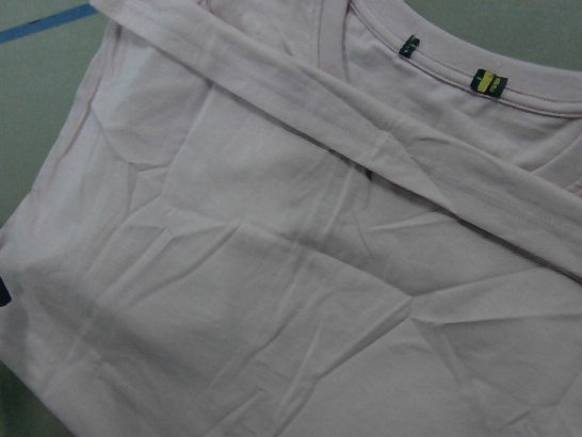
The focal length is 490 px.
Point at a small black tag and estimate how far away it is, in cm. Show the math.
Location: (486, 82)
Endpoints: (473, 77), (503, 89)
Size in pixels = sqrt((503 - 473)^2 + (89 - 77)^2) = 32 px
True size: about 1.7 cm
Distance from the camera = focal length * true size / size in pixels = 490 * 1.7 / 32 = 26.0 cm
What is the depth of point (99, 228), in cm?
34.4
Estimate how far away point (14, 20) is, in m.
0.377
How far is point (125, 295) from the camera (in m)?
0.333
